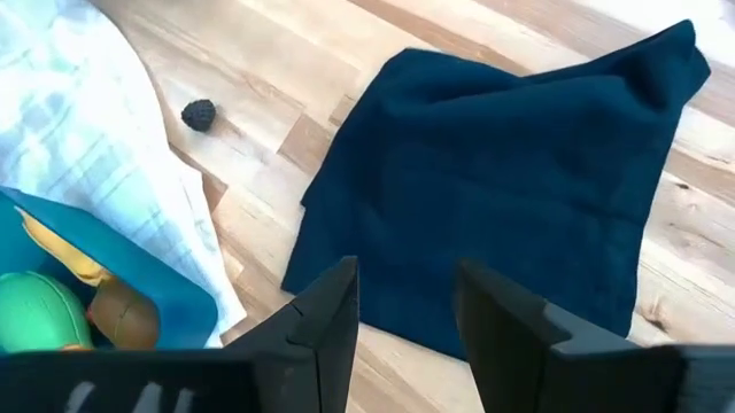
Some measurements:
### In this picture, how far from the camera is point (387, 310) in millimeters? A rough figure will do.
260 millimetres.

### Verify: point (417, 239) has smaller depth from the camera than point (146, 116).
Yes.

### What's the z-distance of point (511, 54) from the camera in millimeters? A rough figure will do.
269 millimetres.

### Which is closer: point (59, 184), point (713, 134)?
Point (713, 134).

